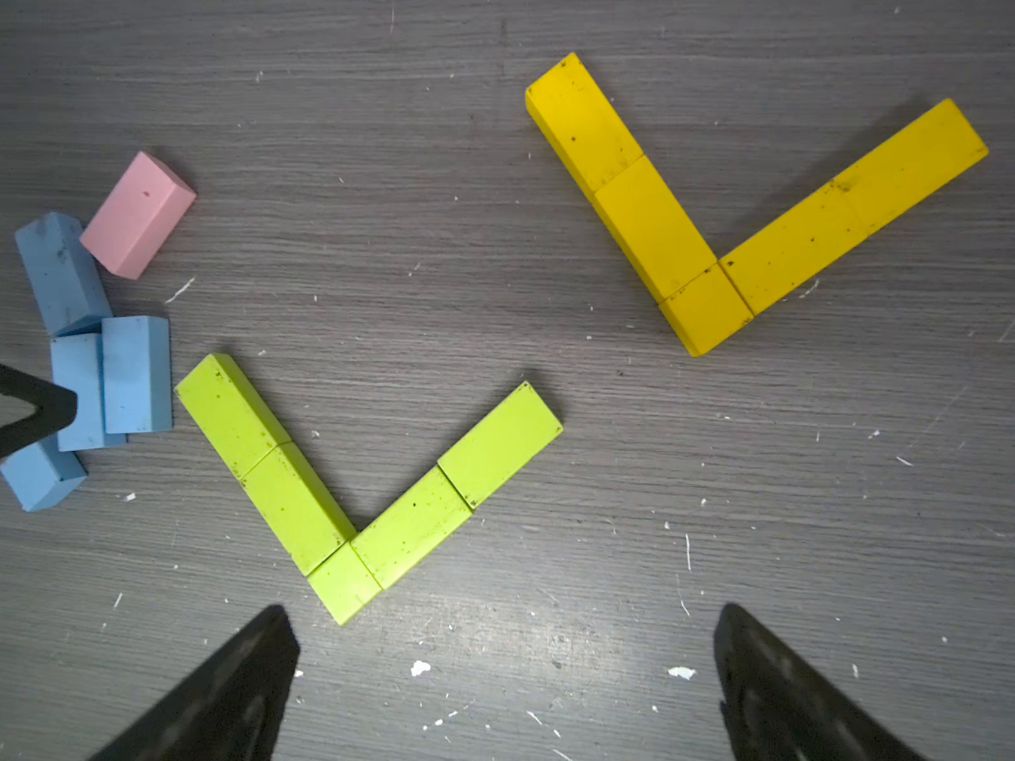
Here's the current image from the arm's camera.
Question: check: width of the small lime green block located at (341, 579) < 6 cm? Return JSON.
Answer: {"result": true}

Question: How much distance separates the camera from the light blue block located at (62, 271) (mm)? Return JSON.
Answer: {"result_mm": 245}

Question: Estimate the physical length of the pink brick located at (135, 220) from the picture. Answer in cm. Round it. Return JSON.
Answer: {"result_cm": 6}

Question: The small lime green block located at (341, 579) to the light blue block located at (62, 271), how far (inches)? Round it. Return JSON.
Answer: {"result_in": 9}

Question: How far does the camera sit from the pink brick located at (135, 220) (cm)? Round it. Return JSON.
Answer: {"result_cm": 24}

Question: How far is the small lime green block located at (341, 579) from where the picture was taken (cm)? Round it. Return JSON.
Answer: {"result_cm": 22}

